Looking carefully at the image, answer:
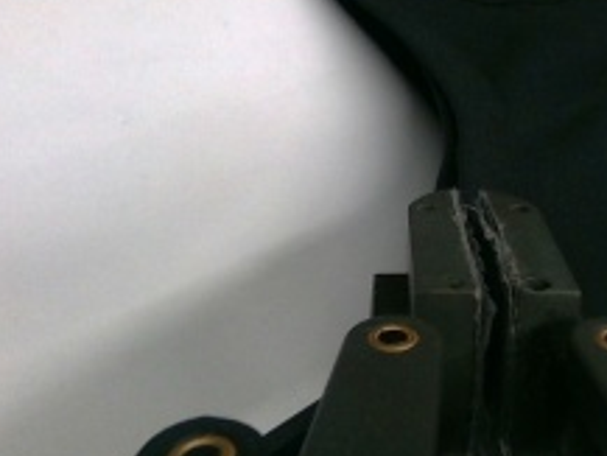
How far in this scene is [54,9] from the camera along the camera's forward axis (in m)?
0.207

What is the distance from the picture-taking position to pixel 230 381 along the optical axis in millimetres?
153

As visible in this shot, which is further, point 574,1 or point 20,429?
point 574,1

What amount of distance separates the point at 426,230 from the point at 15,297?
0.105 m

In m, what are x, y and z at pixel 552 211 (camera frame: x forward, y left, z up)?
(0.195, -0.084, 0.006)

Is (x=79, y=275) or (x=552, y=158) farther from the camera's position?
(x=552, y=158)

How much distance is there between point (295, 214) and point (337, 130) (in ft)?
0.123

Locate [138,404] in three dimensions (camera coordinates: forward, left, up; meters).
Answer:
(0.147, 0.036, -0.040)

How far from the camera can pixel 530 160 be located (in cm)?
20.4

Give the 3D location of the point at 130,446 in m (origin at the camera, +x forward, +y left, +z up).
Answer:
(0.142, 0.037, -0.047)

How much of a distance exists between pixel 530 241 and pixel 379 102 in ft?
0.441

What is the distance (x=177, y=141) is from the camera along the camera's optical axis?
0.188 meters

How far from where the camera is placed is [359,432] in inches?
2.32

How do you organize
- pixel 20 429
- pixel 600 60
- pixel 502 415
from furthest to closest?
pixel 600 60, pixel 20 429, pixel 502 415

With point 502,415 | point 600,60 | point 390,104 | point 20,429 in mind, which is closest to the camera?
point 502,415

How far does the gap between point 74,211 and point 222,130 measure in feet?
0.160

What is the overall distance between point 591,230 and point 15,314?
0.170m

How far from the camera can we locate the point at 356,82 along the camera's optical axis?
0.710 ft

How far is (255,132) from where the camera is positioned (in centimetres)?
19.5

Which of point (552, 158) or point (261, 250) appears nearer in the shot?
point (261, 250)

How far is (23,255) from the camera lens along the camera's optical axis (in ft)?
0.530

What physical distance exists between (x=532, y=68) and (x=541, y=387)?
186 mm

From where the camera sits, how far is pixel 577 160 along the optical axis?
0.209 m
